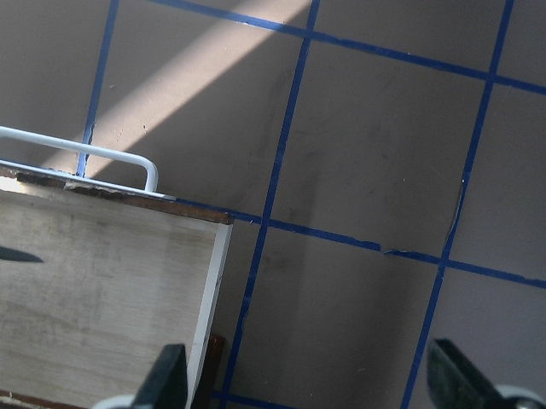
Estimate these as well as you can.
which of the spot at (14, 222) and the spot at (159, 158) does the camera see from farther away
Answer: The spot at (159, 158).
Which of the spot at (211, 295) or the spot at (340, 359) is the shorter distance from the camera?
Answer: The spot at (211, 295).
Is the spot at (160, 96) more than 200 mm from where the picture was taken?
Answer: Yep.
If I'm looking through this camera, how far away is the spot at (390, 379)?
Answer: About 521 mm.
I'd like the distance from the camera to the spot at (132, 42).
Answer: About 491 mm.
